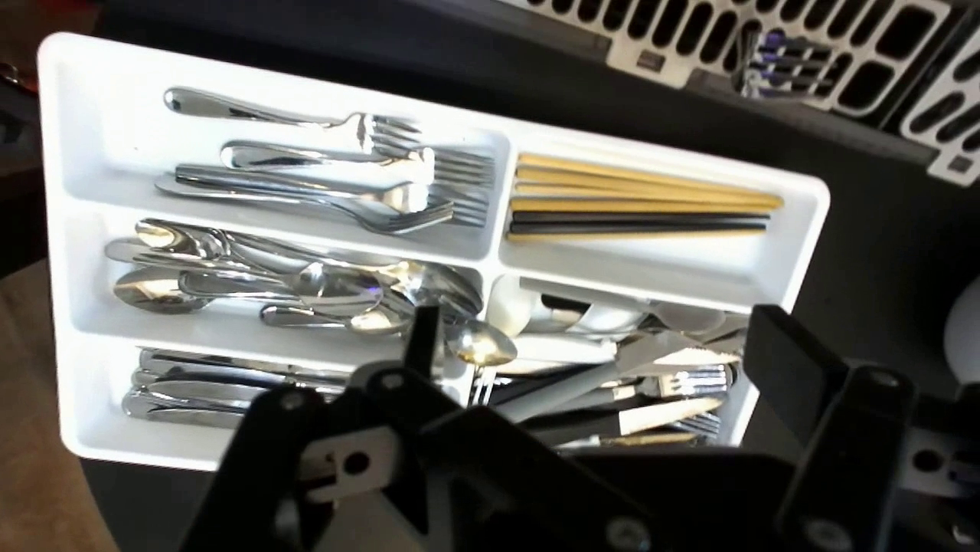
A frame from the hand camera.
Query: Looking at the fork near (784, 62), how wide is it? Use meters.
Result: 0.028
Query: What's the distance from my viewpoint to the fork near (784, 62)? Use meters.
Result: 0.262
